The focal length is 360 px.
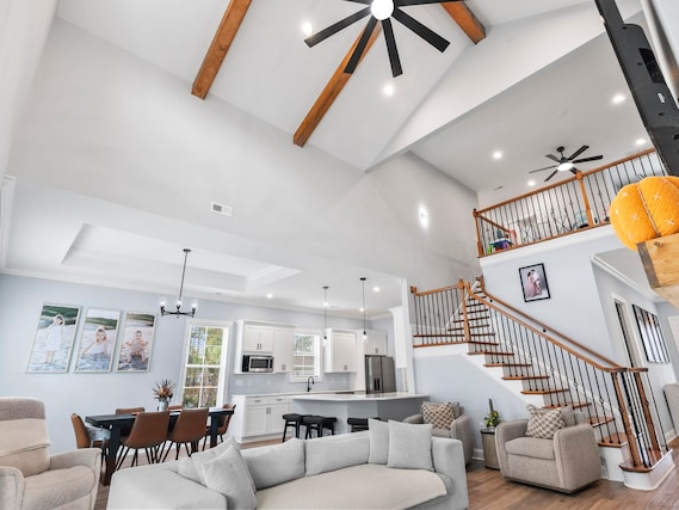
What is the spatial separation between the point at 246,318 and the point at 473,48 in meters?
6.89

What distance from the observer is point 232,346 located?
8012 millimetres

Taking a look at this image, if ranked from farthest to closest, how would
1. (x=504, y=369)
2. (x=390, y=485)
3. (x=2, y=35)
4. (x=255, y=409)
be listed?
(x=255, y=409), (x=504, y=369), (x=390, y=485), (x=2, y=35)

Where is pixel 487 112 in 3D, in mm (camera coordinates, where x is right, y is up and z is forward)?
(2732, 2612, 6569)

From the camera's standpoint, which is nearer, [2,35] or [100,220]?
[2,35]

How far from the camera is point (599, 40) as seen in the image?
409 centimetres

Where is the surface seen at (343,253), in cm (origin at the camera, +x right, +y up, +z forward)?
(7, 2, 561)

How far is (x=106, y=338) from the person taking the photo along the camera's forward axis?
20.9 ft

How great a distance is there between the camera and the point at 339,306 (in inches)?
357

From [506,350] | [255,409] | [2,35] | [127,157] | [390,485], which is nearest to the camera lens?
[2,35]

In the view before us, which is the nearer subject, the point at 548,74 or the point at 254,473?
the point at 254,473

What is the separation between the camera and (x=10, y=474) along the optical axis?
8.51 ft

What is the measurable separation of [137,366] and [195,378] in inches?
45.9

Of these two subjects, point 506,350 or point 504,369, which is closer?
point 504,369

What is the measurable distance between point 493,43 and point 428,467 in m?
5.44

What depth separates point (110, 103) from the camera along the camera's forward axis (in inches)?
157

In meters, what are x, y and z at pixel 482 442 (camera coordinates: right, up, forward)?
(1.95, -2.53, 4.84)

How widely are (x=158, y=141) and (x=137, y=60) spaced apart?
104 centimetres

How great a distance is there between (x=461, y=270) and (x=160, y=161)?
643 centimetres

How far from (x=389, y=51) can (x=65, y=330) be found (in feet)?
21.0

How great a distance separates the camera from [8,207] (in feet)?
12.5

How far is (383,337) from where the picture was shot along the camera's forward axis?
10.3 metres

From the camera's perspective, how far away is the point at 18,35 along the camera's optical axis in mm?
2128
